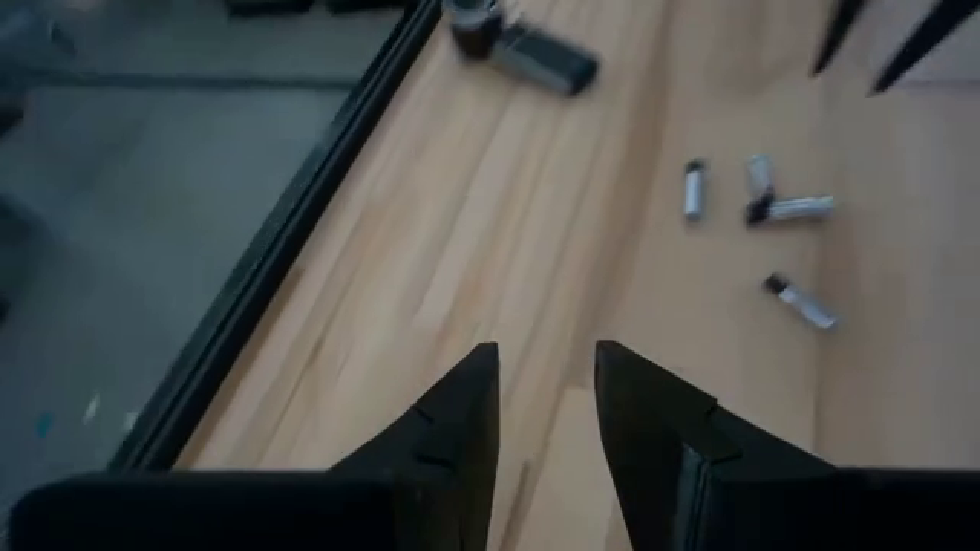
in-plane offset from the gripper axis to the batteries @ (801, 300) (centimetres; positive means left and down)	[-17.2, 5.6]
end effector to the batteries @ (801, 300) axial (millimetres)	175
